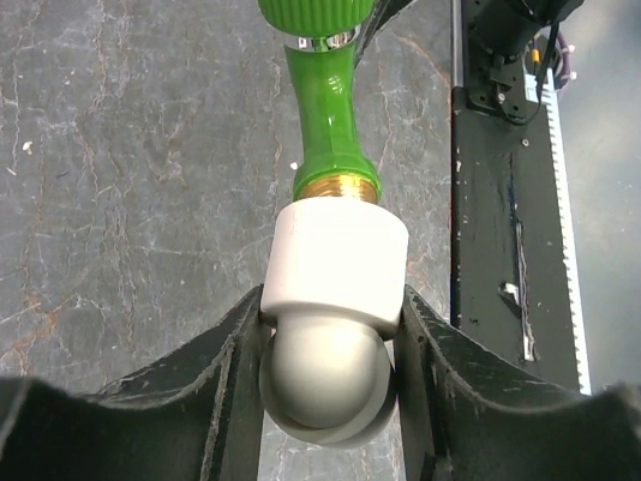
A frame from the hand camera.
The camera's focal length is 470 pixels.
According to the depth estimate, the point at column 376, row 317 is 11.0 centimeters from the camera.
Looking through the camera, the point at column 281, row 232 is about 12.3 centimeters away.
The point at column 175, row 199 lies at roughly 37.1 centimeters from the camera.
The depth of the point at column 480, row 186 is 44.8 centimeters.
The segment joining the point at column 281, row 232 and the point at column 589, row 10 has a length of 67.1 centimeters.
